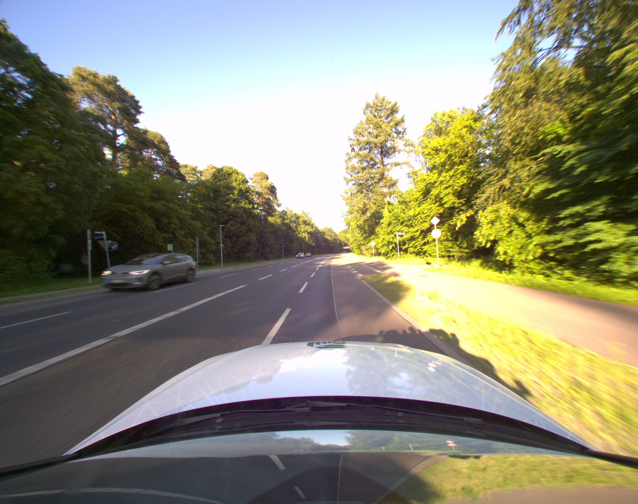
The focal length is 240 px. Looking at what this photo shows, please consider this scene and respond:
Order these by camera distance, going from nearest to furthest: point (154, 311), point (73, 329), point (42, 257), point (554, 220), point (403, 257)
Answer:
point (73, 329), point (154, 311), point (554, 220), point (42, 257), point (403, 257)

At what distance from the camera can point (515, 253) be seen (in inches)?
416

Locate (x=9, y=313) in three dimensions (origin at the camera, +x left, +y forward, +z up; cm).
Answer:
(841, 641, -167)

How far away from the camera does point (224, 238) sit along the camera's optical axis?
37067 mm

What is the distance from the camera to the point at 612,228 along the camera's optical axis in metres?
7.11

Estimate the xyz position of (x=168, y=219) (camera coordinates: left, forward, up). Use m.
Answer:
(17.60, 27.12, 3.52)

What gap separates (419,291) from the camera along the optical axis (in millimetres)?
8577

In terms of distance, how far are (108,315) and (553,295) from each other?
1236 cm

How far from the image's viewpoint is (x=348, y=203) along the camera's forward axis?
40.1 m

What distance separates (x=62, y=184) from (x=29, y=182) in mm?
2069

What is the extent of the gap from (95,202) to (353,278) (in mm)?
18362

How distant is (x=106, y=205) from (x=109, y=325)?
82.1 ft

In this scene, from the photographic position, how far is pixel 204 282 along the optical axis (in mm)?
12676

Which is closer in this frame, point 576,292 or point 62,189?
point 576,292

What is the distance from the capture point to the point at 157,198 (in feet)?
88.8

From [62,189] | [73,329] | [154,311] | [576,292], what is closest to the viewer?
[73,329]

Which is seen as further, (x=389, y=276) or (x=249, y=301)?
(x=389, y=276)

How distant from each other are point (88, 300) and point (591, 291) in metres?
15.7

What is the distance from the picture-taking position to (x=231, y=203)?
3656 cm

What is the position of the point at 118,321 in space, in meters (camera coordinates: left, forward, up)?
(4.77, 5.55, -1.62)

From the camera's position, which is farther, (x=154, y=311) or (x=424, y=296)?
(x=424, y=296)

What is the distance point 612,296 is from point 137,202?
31583 mm

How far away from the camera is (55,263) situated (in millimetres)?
16111
